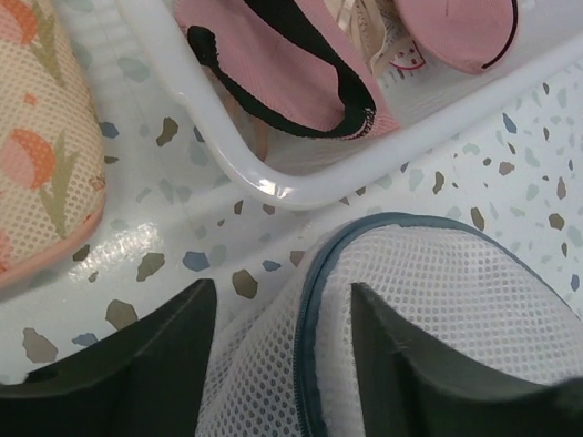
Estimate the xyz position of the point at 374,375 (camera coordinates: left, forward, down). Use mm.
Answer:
(-22, 114, 42)

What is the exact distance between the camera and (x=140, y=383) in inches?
3.38

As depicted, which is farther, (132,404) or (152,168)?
(152,168)

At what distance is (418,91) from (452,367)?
305mm

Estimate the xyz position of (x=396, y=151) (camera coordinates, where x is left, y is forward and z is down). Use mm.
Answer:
(-47, 194, -30)

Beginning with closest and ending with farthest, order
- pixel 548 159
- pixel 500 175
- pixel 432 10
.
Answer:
1. pixel 432 10
2. pixel 500 175
3. pixel 548 159

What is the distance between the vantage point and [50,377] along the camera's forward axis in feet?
0.238

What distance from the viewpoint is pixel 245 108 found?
174 mm

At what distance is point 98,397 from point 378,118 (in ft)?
0.568

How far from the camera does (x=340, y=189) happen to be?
181 mm

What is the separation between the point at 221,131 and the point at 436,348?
11.2 cm

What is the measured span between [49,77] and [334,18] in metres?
0.177

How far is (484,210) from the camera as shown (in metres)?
0.353

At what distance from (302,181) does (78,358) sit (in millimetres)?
109

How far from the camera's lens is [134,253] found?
244 millimetres

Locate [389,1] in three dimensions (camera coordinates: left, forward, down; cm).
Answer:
(-7.2, 31.3, -15.9)

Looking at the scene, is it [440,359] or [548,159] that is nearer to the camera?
[440,359]

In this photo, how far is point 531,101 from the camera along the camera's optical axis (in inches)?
15.78

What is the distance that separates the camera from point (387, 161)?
191 millimetres

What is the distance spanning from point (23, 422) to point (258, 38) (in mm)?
205

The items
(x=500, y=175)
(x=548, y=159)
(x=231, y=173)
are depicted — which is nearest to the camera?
(x=231, y=173)

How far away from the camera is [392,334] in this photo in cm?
9.6
